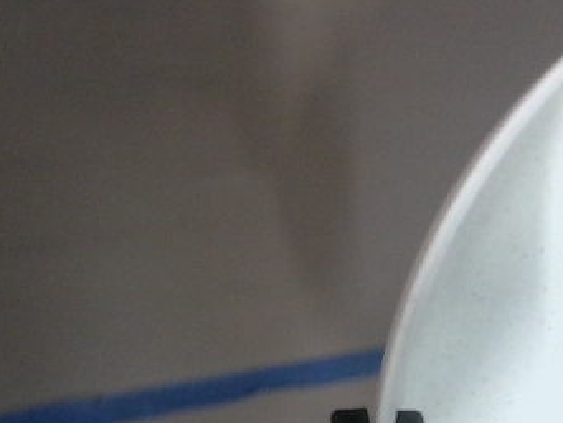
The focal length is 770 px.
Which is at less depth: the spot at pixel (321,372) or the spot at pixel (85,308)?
The spot at pixel (85,308)
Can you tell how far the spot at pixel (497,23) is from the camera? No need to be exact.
About 263 millimetres
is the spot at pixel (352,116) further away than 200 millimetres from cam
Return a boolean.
True
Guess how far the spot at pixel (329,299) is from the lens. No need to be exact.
About 255 millimetres
